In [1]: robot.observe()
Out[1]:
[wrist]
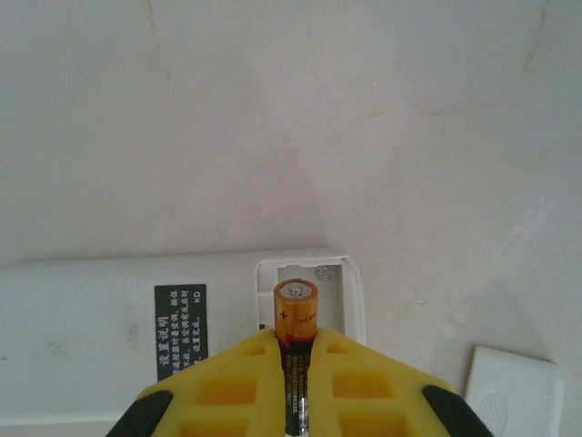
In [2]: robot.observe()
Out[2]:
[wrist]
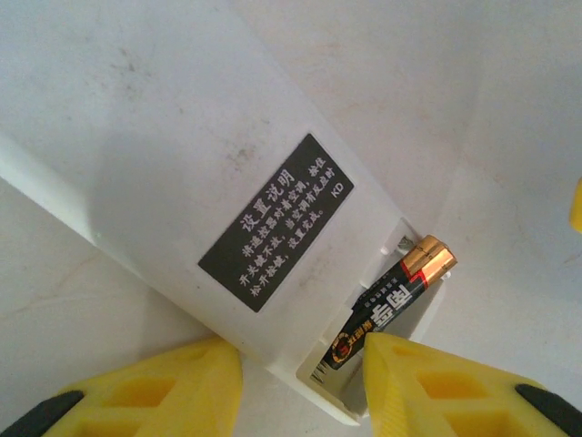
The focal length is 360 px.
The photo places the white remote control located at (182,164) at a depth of 0.067 m.
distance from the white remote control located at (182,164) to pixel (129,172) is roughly 0.009 m
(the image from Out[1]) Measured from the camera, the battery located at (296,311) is 0.081 m away.
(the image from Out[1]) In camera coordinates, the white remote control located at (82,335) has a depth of 0.118 m.
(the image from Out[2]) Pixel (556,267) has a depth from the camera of 0.159 m.
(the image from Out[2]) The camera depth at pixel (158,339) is 0.084 m.
